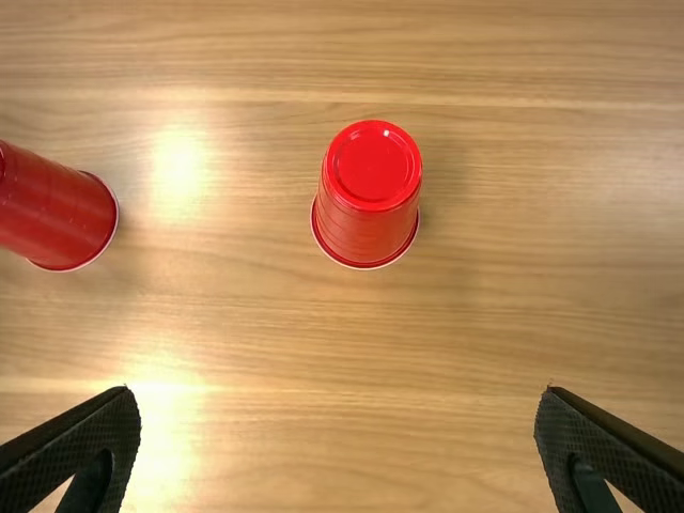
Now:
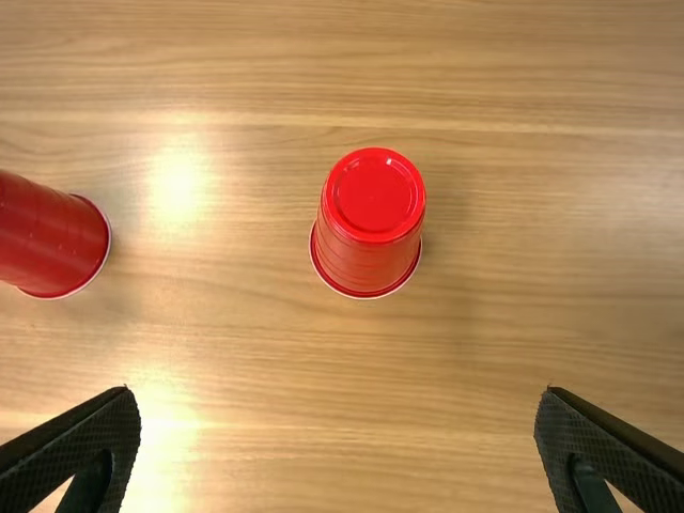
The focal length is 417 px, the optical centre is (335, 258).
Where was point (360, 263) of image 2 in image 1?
[360, 232]
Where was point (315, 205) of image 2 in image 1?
[316, 179]
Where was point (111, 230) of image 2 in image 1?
[118, 205]
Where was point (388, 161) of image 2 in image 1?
[385, 133]
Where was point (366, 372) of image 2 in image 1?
[365, 339]
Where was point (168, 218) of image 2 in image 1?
[173, 193]
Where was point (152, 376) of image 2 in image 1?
[161, 344]
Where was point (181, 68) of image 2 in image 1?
[182, 45]
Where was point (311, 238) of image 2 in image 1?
[312, 211]
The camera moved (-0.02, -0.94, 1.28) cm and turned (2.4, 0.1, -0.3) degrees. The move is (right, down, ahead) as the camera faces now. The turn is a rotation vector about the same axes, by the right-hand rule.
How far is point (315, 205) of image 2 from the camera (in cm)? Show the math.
Same point in image 1: (316, 179)
Lens distortion: small
With the camera's turn undone = (316, 179) rotated by (-2.4, -0.1, 0.3) degrees = (316, 197)
Shift in y = 197 - 205 = -8 px, too small to triangulate
Estimated depth ~ 36.8 cm
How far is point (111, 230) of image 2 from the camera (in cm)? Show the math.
Same point in image 1: (118, 205)
Lens distortion: small
With the camera's turn undone = (118, 205) rotated by (-2.4, -0.1, 0.3) degrees = (118, 221)
Shift in y = 221 - 230 = -9 px, too small to triangulate
Estimated depth ~ 36.7 cm
